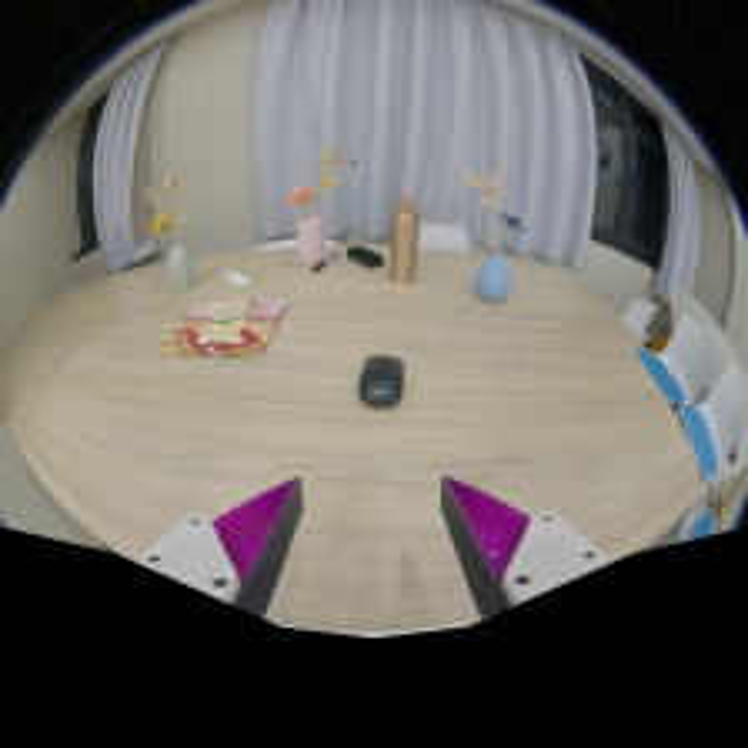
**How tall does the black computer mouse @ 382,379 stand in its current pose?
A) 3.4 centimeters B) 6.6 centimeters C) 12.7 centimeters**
A

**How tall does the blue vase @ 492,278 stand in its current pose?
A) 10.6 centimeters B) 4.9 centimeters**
A

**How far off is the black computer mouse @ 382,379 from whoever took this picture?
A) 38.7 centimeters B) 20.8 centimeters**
A

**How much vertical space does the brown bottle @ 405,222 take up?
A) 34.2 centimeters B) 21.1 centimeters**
B

